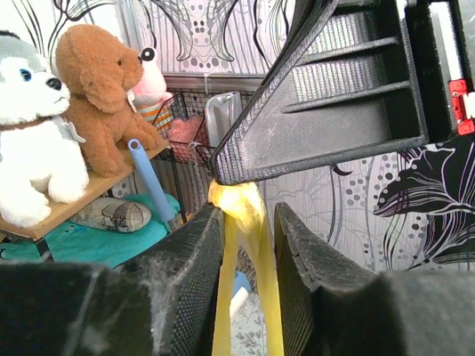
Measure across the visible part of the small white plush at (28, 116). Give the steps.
Physical size ≈ 23.0 cm
Opposite edges: (28, 44), (28, 226)
Size in the image = 226 − 44 = 182 px
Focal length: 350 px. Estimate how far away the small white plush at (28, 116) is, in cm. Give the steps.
Depth = focal length × physical size ÷ size in the image = 350 × 23.0 ÷ 182 = 44.2 cm
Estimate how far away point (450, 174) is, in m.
0.64
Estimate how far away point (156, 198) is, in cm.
59.9
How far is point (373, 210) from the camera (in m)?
0.75
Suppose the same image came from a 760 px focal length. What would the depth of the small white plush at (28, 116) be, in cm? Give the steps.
Depth = focal length × physical size ÷ size in the image = 760 × 23.0 ÷ 182 = 96.0 cm
